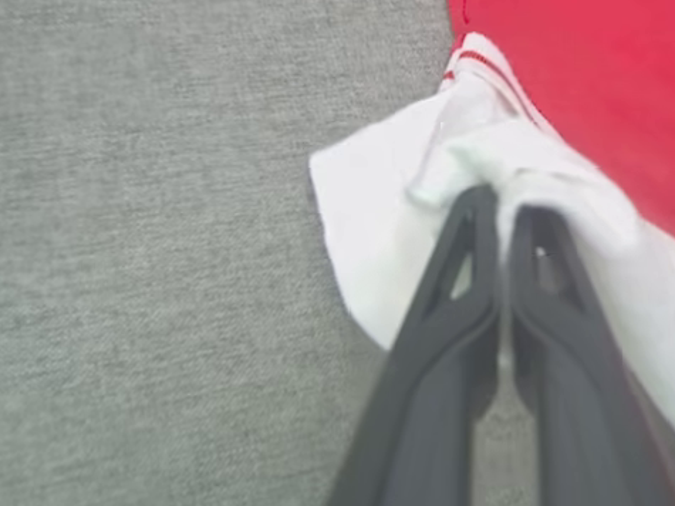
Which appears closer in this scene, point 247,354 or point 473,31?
point 247,354

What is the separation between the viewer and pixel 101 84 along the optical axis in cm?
19.3

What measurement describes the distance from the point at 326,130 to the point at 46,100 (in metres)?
0.067

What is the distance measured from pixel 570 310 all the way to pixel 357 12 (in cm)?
15.3

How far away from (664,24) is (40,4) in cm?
18.7

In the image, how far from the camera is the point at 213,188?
18.6 cm

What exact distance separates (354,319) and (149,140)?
68mm

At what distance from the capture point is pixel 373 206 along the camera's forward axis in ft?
0.571

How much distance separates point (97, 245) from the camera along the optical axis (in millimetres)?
180

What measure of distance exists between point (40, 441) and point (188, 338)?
0.111ft

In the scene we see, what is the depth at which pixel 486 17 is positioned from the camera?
0.678 feet

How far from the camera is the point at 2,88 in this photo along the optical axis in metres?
0.191

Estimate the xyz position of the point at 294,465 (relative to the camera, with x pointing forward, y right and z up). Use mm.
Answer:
(170, -8, -47)

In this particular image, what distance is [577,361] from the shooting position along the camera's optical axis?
0.069 meters

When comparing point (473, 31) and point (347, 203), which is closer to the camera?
point (347, 203)

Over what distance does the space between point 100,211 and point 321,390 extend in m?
0.067

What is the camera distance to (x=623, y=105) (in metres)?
0.199

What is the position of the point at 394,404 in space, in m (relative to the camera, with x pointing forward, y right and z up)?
(0.070, 0.006, -0.015)

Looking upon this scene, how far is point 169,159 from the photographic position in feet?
0.615

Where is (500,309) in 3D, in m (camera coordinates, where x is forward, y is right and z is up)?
(0.080, 0.019, -0.007)

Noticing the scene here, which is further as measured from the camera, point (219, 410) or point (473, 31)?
point (473, 31)
